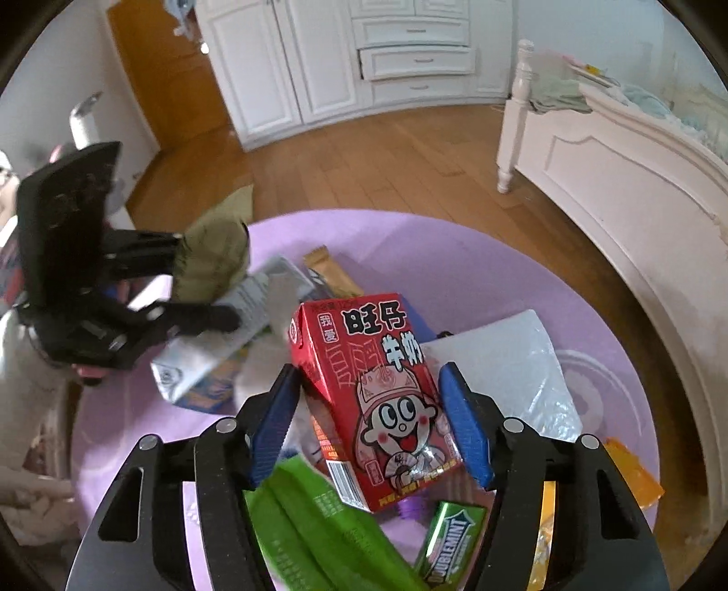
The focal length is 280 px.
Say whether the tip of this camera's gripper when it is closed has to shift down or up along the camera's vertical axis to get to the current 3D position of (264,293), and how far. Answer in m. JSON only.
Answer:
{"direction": "up", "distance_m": 0.042}

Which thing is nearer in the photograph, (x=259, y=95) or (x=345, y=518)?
(x=345, y=518)

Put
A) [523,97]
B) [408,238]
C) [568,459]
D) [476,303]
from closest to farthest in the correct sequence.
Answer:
[568,459] < [476,303] < [408,238] < [523,97]

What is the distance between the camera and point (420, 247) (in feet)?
0.746

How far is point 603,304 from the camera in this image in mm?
749

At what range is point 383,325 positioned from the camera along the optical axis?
0.422ft

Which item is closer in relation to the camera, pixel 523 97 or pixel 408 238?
pixel 408 238

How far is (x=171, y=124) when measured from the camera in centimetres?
184.8

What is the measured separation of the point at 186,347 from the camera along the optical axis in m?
0.146

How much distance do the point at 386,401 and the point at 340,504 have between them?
2.47 inches

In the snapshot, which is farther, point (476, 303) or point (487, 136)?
point (487, 136)

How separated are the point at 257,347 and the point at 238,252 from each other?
59 mm

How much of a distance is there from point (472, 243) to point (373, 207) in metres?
0.970

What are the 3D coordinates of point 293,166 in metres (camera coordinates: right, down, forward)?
(-0.406, -0.766, 1.414)

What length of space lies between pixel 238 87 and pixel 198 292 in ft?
6.186

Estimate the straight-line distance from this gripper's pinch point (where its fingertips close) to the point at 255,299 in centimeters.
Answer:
8.2

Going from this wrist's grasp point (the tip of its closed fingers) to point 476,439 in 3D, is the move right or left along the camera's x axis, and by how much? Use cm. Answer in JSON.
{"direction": "right", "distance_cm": 3.5}

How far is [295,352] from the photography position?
126 millimetres

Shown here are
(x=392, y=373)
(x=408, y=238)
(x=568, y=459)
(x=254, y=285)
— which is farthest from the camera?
(x=408, y=238)

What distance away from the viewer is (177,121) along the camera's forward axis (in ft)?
6.057

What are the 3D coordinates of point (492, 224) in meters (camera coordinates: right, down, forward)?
(0.498, -0.309, 1.002)

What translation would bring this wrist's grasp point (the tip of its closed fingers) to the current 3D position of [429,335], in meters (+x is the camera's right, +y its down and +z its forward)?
(0.041, -0.015, 0.053)

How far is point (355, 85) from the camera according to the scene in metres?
1.471

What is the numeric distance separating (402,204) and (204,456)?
1.166 metres

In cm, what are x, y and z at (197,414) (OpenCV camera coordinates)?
(-12.9, 8.5, 17.6)

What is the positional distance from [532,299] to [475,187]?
1141mm

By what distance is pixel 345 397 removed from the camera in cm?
10.6
